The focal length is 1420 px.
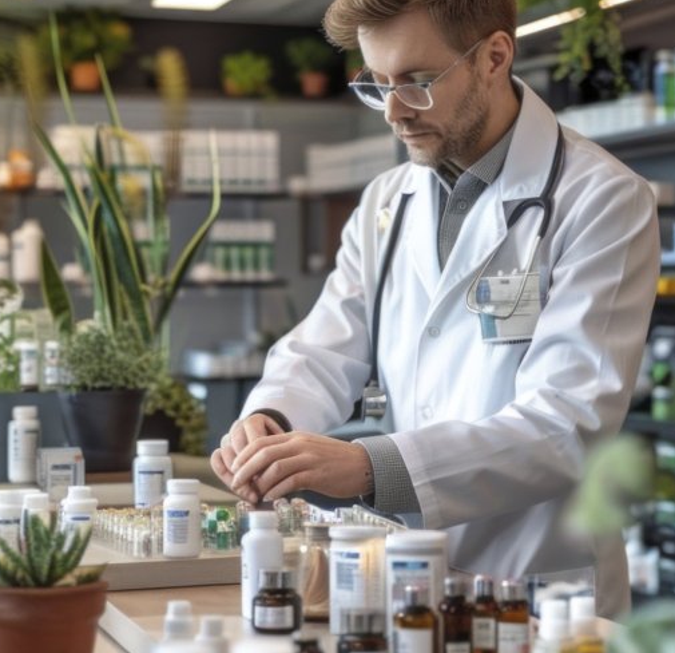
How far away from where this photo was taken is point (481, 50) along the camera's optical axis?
2374 mm

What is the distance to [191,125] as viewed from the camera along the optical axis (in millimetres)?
9091

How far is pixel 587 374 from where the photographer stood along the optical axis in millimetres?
2168

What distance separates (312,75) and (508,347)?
741 centimetres

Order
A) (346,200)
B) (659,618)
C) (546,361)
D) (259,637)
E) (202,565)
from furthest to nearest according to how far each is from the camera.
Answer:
1. (346,200)
2. (546,361)
3. (202,565)
4. (259,637)
5. (659,618)

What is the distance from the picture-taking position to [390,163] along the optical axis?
8.22 m

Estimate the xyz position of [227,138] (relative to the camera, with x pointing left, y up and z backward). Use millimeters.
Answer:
(687, 1177, -8943)

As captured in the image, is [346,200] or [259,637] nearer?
[259,637]

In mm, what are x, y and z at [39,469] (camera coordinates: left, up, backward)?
(580, -277, -2806)

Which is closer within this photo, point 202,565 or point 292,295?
point 202,565

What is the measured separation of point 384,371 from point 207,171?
6.36m

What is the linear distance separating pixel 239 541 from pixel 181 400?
5.66ft

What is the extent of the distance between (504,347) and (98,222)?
1.68m

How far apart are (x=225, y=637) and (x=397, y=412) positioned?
4.36 feet

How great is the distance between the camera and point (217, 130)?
9.18m

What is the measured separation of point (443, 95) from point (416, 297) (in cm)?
38

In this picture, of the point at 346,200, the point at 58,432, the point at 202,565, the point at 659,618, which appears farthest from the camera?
the point at 346,200

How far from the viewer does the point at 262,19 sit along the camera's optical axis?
31.3 ft

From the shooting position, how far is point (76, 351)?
10.7ft

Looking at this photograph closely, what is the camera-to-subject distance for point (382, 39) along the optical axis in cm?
234

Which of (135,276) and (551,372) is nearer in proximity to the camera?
(551,372)

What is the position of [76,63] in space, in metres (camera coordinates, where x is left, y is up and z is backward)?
(1.59, 1.61, -8.75)

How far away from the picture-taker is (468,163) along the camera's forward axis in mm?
2461
